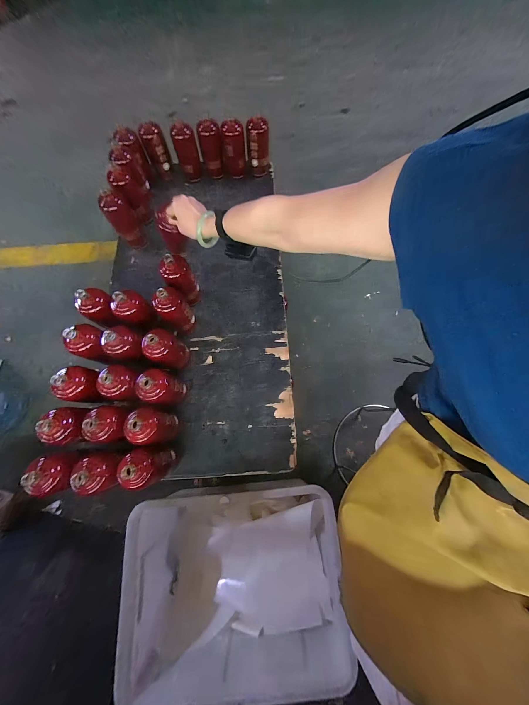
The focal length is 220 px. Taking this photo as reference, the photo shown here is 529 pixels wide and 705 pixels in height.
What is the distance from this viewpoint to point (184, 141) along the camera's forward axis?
0.811 meters

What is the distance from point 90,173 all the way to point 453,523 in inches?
87.06

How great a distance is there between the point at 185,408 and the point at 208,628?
0.655 m

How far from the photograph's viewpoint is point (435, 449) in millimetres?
350

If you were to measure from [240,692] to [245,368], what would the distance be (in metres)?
0.758

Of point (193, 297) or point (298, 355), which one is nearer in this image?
point (193, 297)

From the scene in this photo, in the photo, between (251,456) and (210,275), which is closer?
(251,456)

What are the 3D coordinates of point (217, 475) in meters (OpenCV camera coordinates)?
(-0.126, 0.330, 0.605)

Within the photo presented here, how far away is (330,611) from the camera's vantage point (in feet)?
2.025

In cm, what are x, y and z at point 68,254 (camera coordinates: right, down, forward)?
(-110.5, -55.4, 126.8)

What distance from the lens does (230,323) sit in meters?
0.739

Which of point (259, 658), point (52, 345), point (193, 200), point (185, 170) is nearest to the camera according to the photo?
point (193, 200)

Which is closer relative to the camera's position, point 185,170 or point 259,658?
point 259,658

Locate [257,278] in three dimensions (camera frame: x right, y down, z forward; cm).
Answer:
(-2.5, -26.3, 79.7)

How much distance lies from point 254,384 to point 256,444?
16.9 centimetres

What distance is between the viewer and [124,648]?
61.1 cm

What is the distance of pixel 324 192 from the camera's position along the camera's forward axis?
283 millimetres

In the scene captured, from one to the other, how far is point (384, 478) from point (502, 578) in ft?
0.518

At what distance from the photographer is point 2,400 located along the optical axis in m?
0.921

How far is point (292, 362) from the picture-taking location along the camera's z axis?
3.419 ft

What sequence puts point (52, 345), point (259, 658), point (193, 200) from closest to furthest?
point (193, 200), point (259, 658), point (52, 345)

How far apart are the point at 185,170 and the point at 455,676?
147.4cm

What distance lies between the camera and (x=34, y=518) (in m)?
0.828
